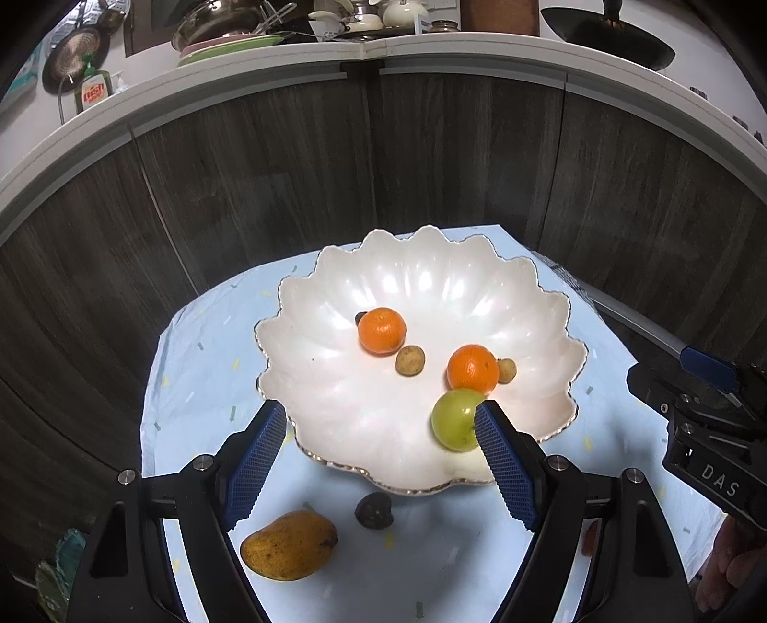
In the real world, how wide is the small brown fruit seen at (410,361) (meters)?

roughly 0.026 meters

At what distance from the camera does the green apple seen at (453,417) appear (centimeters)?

roughly 19.7 centimeters

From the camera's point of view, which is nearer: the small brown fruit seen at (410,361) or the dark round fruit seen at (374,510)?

the dark round fruit

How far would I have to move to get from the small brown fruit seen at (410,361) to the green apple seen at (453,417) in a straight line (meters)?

roughly 0.074 meters

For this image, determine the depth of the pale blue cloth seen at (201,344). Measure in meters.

roughly 0.313 meters

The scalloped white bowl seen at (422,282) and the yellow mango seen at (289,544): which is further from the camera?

the scalloped white bowl

